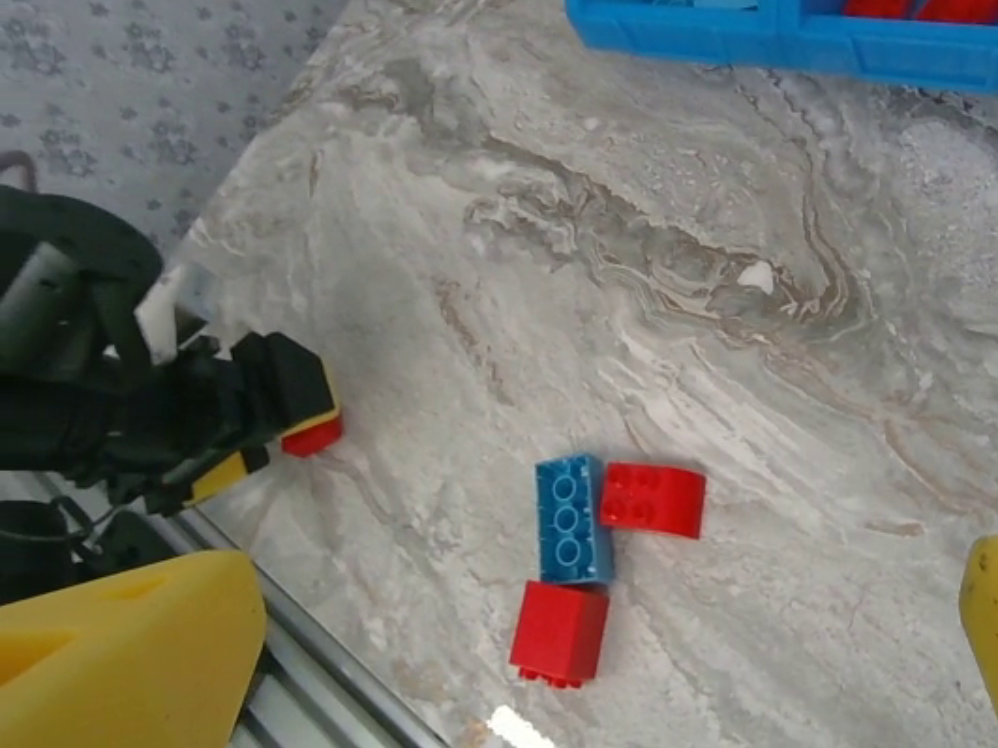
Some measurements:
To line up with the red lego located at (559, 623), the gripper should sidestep left.
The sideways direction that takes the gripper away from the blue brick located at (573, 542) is right.
